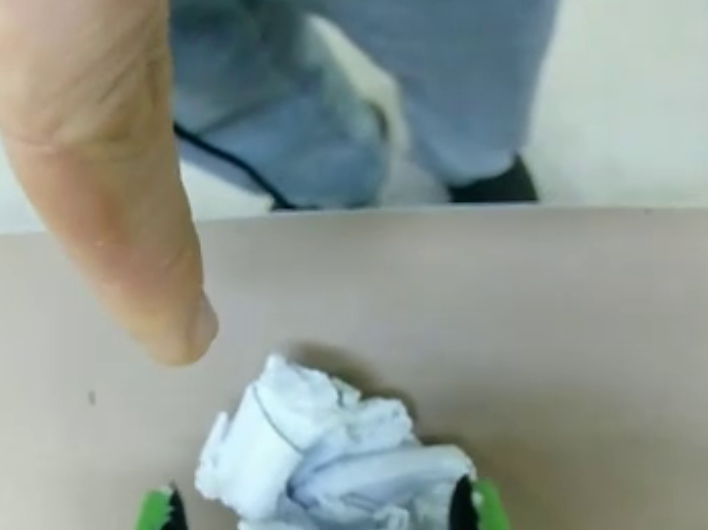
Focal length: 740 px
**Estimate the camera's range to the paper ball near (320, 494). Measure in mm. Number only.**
151

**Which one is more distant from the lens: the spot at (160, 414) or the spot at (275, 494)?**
spot at (160, 414)

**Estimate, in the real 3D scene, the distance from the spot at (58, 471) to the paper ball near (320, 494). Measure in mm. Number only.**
78

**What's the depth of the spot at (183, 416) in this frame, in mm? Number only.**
178

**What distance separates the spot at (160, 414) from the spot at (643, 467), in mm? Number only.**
117

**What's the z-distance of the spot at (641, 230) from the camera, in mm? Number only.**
164

